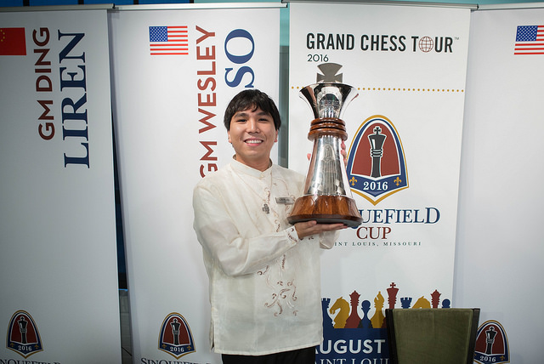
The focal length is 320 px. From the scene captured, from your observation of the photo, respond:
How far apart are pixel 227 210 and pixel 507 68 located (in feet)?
6.76

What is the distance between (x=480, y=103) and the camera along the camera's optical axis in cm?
211

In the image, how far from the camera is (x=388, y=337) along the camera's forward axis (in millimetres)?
1808

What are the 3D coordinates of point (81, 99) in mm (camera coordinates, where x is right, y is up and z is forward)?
(-1260, 542, 2102)

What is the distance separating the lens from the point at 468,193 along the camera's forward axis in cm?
216

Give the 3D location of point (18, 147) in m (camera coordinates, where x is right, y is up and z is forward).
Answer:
(-1.73, 0.23, 2.17)

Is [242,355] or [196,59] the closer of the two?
[242,355]

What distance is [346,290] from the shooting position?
212 centimetres

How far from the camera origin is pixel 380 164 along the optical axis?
80.8 inches

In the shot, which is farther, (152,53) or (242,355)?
(152,53)

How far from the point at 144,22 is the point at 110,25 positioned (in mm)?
236

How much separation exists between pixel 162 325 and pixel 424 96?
2313 millimetres

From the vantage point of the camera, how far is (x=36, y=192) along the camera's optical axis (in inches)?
85.7

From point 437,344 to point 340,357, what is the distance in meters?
0.67

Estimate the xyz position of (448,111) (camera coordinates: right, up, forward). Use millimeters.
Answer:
(1122, 446, 2025)

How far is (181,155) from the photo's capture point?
2111 mm

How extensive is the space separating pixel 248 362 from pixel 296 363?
215 millimetres

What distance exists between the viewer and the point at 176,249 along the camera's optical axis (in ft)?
7.09

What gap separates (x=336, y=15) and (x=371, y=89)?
1.64 feet

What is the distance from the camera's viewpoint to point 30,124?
7.06 feet

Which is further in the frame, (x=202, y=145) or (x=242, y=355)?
(x=202, y=145)
